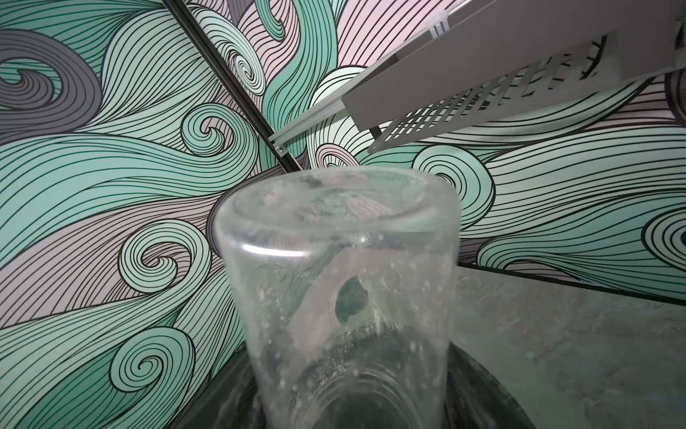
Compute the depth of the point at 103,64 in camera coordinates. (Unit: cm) 48.8
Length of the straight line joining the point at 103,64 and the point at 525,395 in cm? 89.3
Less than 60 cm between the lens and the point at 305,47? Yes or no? yes
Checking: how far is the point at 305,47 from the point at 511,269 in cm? 52.9
